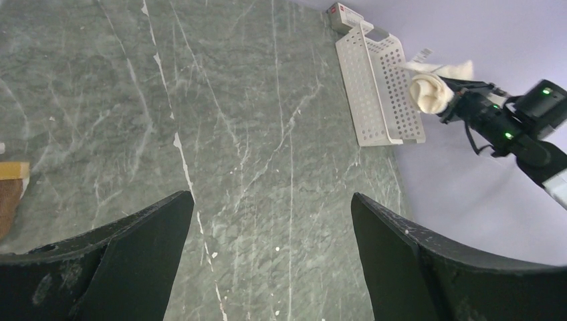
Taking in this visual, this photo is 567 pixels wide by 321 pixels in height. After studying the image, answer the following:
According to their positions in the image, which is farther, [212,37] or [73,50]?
[212,37]

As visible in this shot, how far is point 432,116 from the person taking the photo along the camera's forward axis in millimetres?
761

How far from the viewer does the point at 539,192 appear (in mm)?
629

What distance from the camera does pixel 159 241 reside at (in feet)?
0.360

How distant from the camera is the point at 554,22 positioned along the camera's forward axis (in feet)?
1.876

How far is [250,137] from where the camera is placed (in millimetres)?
480

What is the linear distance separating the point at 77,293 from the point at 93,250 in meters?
0.010

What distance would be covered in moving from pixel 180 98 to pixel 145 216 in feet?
1.123

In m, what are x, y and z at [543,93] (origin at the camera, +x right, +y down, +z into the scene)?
(0.423, -0.111, 0.463)

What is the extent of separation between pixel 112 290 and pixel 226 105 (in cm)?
40.3

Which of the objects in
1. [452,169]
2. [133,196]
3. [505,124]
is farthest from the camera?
[452,169]

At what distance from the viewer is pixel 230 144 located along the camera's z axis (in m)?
0.450

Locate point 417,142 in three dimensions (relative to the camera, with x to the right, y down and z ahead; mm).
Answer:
(341, -49, 727)

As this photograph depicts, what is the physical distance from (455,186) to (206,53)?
0.685 m

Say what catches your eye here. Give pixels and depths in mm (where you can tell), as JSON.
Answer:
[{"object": "small white box", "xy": [342, 11]}, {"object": "basket", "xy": [374, 100], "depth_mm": 642}]

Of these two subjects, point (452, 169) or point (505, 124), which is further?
point (452, 169)

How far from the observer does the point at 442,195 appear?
775mm

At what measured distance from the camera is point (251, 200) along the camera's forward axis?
45.5 centimetres
